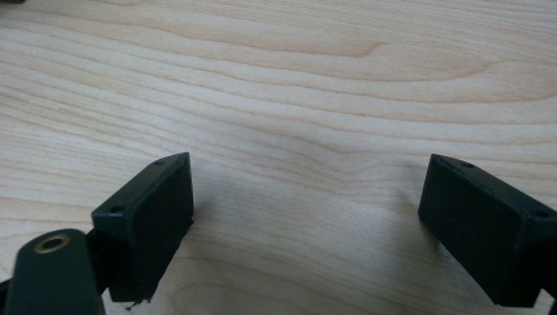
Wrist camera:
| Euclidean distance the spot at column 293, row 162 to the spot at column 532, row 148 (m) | 0.09 |
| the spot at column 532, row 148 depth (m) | 0.11 |
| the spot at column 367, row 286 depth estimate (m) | 0.09 |
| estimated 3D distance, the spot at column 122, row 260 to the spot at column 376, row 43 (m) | 0.14 |
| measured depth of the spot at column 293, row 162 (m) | 0.11 |
